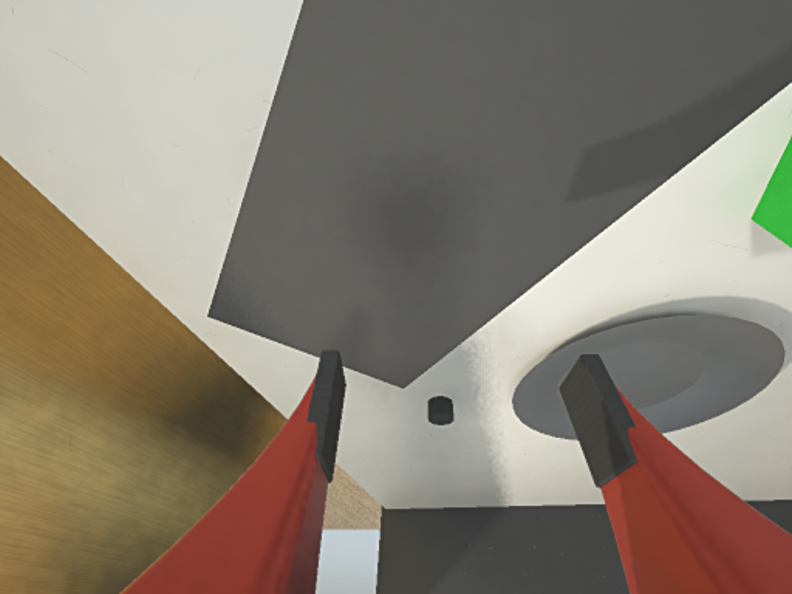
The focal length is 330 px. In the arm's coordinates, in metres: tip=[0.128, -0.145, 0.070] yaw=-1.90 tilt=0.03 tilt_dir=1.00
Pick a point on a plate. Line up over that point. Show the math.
Plate: pixel (661, 372)
Where the gripper would land: (443, 246)
Gap right in the picture ≈ 0.277 m
Gap up in the picture ≈ -0.231 m
Picture right, in the arm's axes = (cos(yaw), sin(yaw)) = (cos(-1.90), sin(-1.90)) = (-0.323, -0.946)
Picture up, in the arm's axes = (-sin(yaw), cos(yaw)) = (0.946, -0.323)
Move = gap right × picture right + gap up × picture up = 0.277 × (-0.323, -0.946) + (-0.231) × (0.946, -0.323) = (-0.308, -0.187) m
New position = tip + move = (0.128, -0.145) + (-0.308, -0.187) = (-0.180, -0.332) m
Length of the move = √((-0.308)² + (-0.187)²) = 0.360 m
Lined up to begin with (within 0.02 m)? 0.360 ≥ 0.02, so no
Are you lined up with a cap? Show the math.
Cap: pixel (440, 410)
Where the gripper would land: (443, 246)
Gap right in the picture ≈ 0.032 m
Gap up in the picture ≈ -0.313 m
Picture right, in the arm's axes = (cos(yaw), sin(yaw)) = (cos(-1.90), sin(-1.90)) = (-0.323, -0.946)
Picture up, in the arm's axes = (-sin(yaw), cos(yaw)) = (0.946, -0.323)
Move = gap right × picture right + gap up × picture up = 0.032 × (-0.323, -0.946) + (-0.313) × (0.946, -0.323) = (-0.306, 0.071) m
New position = tip + move = (0.128, -0.145) + (-0.306, 0.071) = (-0.178, -0.074) m
Length of the move = √((-0.306)² + 0.071²) = 0.314 m
Lined up (within 0.02 m)? 0.314 ≥ 0.02, so no
